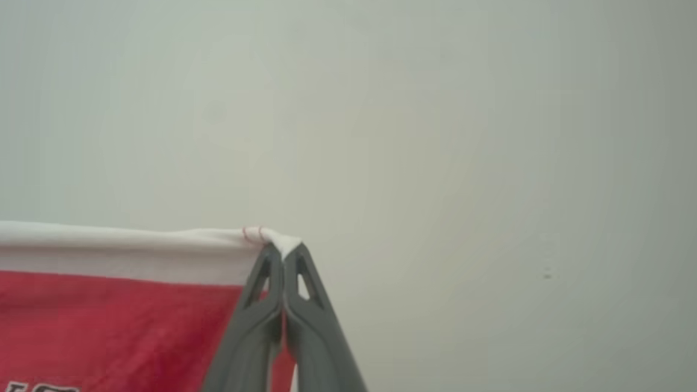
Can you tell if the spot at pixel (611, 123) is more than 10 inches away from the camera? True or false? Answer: true
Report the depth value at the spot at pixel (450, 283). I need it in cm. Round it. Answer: 52
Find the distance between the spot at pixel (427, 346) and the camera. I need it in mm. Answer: 524
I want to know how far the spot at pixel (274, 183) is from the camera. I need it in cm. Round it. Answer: 52
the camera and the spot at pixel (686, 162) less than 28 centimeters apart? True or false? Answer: false
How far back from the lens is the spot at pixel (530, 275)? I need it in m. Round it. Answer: 0.52
